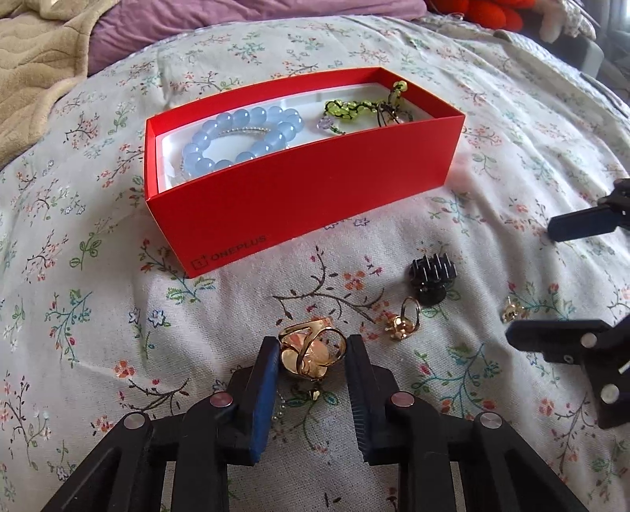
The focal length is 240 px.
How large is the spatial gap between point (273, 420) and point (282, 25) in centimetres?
49.4

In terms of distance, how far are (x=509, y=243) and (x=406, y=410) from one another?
0.139 m

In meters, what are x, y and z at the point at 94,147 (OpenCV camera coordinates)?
(-0.241, -0.128, 0.226)

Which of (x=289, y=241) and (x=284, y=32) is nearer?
(x=289, y=241)

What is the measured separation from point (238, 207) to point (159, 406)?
0.099 m

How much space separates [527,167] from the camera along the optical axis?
0.641ft

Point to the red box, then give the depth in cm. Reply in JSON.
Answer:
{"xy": [299, 196], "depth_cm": 13.8}

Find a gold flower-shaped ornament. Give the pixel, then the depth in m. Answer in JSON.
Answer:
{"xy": [310, 350], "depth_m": 0.113}

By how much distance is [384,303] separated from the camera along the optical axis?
0.137 m

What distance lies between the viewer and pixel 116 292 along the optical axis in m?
0.133

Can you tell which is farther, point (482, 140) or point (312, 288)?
point (482, 140)

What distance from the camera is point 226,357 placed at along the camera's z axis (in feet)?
0.402

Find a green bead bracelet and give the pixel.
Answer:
(354, 108)

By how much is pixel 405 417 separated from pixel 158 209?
118 millimetres

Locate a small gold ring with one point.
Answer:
(403,321)

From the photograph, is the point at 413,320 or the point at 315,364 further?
the point at 413,320

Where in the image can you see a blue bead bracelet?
(240, 138)

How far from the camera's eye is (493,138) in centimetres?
21.8

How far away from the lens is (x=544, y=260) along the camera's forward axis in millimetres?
144

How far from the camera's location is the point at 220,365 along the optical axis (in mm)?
120

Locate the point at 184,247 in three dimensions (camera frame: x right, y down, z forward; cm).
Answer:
(-6.3, -0.8, 12.9)

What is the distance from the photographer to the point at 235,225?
0.134m

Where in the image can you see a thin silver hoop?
(280,407)
